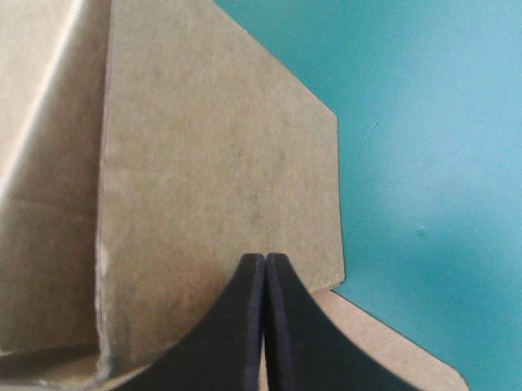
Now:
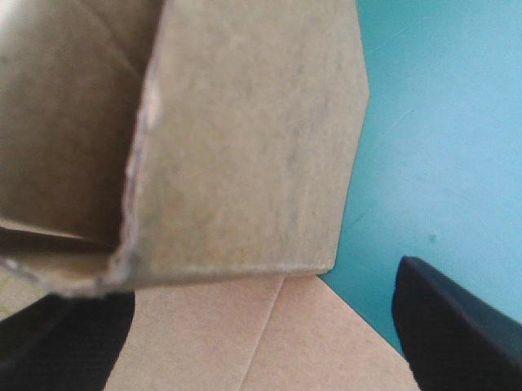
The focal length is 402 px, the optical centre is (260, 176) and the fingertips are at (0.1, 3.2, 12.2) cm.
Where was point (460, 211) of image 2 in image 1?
[443, 201]
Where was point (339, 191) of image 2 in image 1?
[327, 213]
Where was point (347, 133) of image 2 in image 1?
[319, 163]
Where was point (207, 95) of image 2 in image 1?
[148, 228]
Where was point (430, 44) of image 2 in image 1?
[381, 60]
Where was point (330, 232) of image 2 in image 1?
[328, 251]
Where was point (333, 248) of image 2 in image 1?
[337, 263]
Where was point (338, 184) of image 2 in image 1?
[324, 208]
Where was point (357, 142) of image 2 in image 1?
[336, 162]
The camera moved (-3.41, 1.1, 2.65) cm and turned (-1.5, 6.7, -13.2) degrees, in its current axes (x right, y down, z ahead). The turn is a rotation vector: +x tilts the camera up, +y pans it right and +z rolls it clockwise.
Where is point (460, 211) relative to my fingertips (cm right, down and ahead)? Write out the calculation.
Match in image 1: (443, 201)
Lens distortion: small
Without the rotation = (443, 201) rotated by (1.5, -6.7, 13.2) degrees = (380, 224)
Parallax in x = 380 - 460 = -80 px
Pixels from centre = 380 - 260 = 120 px
Depth = (focal length * move right - pixels from centre * move ahead) / parallax = (402 * (-3.41) - 120 * 2.65) / (-80) = (-1370.82 - 318) / (-80) = -1688.82 / (-80) = 21.1 cm
Right of the camera = (x - centre x) * depth / focal length = (460 - 260) * 21.1 / 402 = 10.5 cm
Down from the camera = (y - centre y) * depth / focal length = (211 - 176) * 21.1 / 402 = 1.8 cm
Offset = (right, down, depth) - fingertips = (10.5, 1.8, 21.1) - (0.1, 3.2, 12.2) = (10.4, -1.4, 8.9) cm
If I closed now, would that point be between the fingertips? no
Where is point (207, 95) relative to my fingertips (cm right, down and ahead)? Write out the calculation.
Match in image 1: (148, 228)
Lens distortion: small
Without the rotation = (148, 228) rotated by (1.5, -6.7, 13.2) degrees = (88, 186)
Parallax in x = 88 - 207 = -119 px
Pixels from centre = 88 - 260 = -172 px
Depth = (focal length * move right - pixels from centre * move ahead) / parallax = (402 * (-3.41) - (-172) * 2.65) / (-119) = (-1370.82 - (-455.8)) / (-119) = -915.02 / (-119) = 7.7 cm
Right of the camera = (x - centre x) * depth / focal length = (207 - 260) * 7.7 / 402 = -1.0 cm
Down from the camera = (y - centre y) * depth / focal length = (95 - 176) * 7.7 / 402 = -1.6 cm
Offset = (right, down, depth) - fingertips = (-1.0, -1.6, 7.7) - (0.1, 3.2, 12.2) = (-1.1, -4.8, -4.5) cm
If I closed now, would that point be between the fingertips? no
